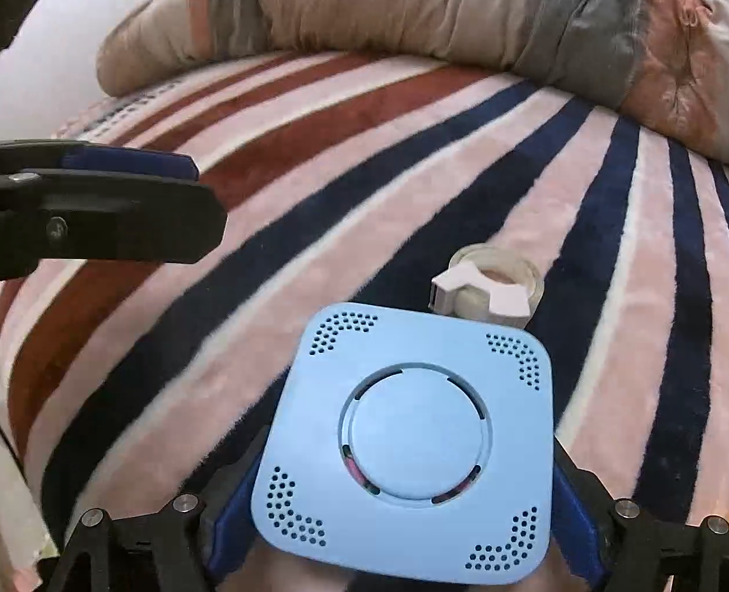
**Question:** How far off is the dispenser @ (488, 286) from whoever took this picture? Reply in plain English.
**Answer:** 0.132 m.

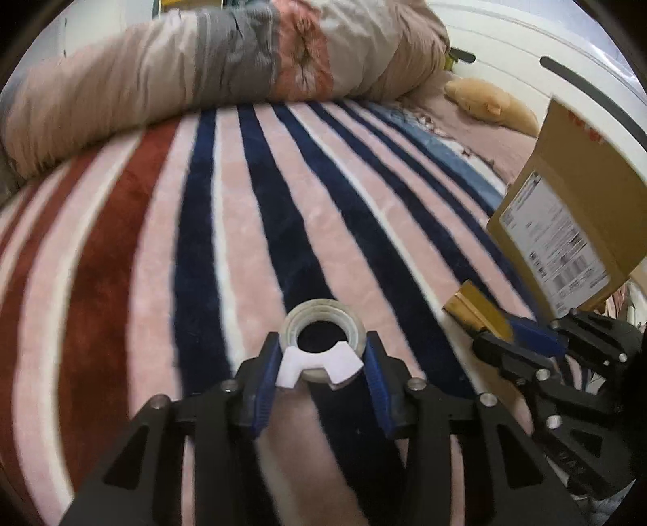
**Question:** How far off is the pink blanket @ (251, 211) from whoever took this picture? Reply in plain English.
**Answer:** 0.195 m.

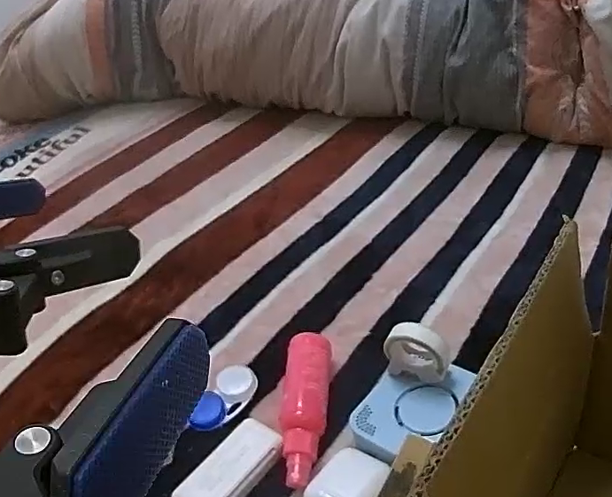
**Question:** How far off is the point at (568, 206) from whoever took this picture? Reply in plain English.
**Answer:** 0.514 m.

